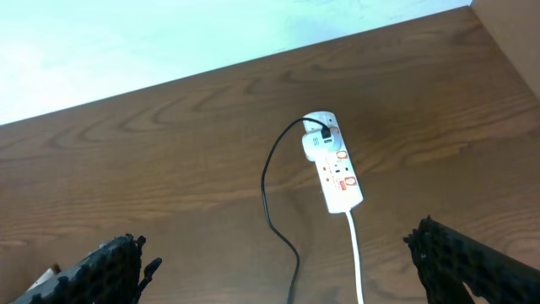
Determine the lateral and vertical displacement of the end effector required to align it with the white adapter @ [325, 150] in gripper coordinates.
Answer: right by 10.5cm / down by 14.2cm
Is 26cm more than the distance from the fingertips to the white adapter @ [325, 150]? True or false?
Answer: false
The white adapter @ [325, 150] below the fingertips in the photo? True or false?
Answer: false
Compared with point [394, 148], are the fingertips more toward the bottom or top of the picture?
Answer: bottom
